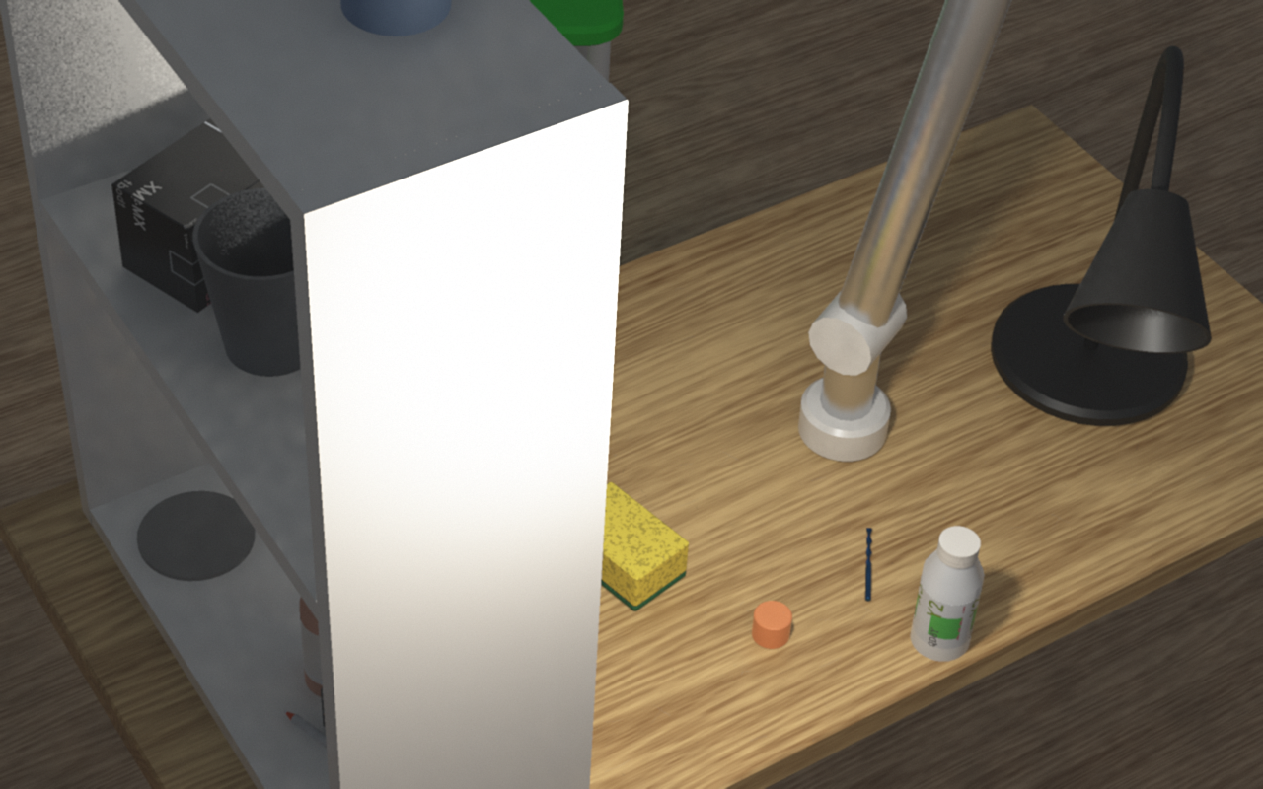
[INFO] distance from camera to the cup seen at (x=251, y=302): 1.53m
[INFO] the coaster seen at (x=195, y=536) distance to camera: 1.90m
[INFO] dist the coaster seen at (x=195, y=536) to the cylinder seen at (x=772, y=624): 0.44m
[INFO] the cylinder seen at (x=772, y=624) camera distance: 1.86m
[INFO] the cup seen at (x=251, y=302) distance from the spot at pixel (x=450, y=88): 0.29m
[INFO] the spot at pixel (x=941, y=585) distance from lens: 1.82m
